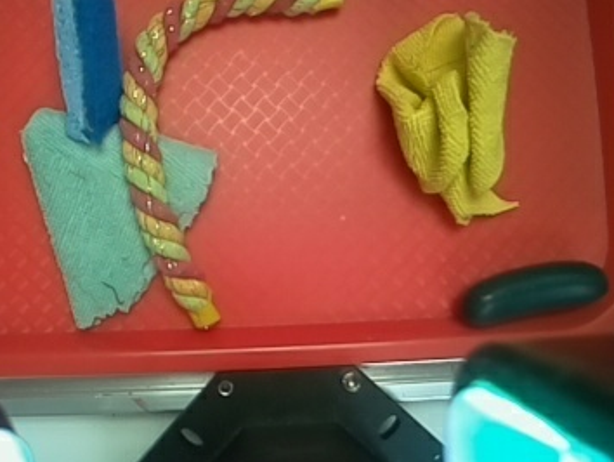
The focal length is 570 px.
dark teal pebble (x, y) - 533,292
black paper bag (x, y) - black paper bag not found
distance the pale teal cloth seen at 94,230 to the surface at 13,178 - 5 centimetres
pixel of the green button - not in this picture
lens-to-sponge distance - 24 centimetres
the surface at 555,322 observed depth - 29 centimetres
